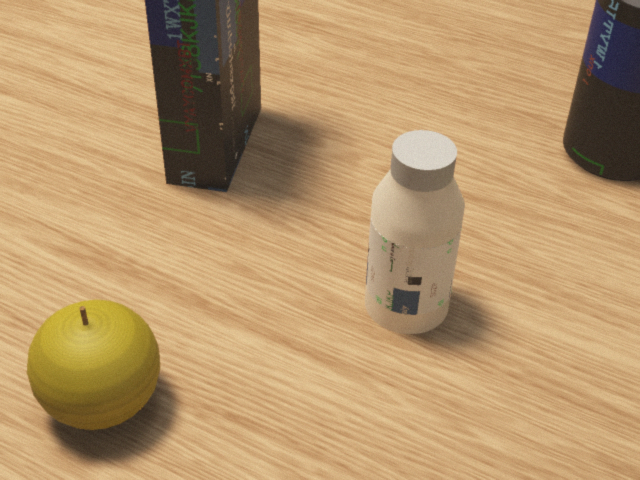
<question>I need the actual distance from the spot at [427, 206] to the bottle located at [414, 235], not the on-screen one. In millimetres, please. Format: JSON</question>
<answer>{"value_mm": 16}</answer>
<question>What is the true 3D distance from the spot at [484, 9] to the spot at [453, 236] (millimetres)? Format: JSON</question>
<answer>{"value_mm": 341}</answer>
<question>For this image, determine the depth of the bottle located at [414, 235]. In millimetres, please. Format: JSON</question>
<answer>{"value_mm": 449}</answer>
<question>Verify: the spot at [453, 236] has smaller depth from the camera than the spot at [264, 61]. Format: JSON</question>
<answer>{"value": true}</answer>
